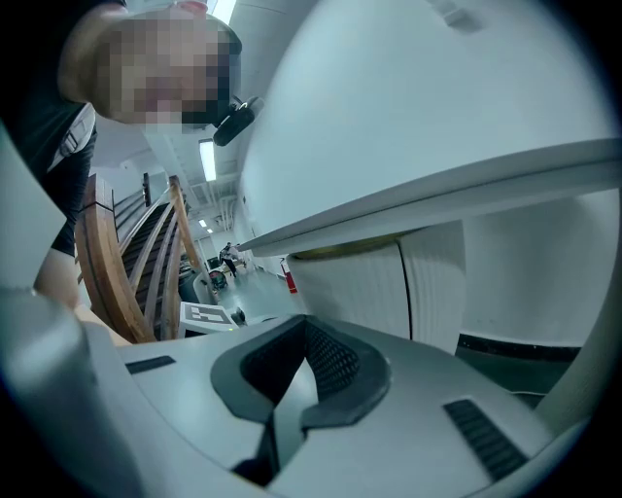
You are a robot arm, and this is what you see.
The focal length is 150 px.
The z-distance from the camera to pixel <286, 174> is 126 cm.
Straight-line distance, pixel <206, 194> to pixel <190, 152>: 160 cm.
The vector from pixel <367, 121> to pixel <187, 192> has a length of 386 cm.
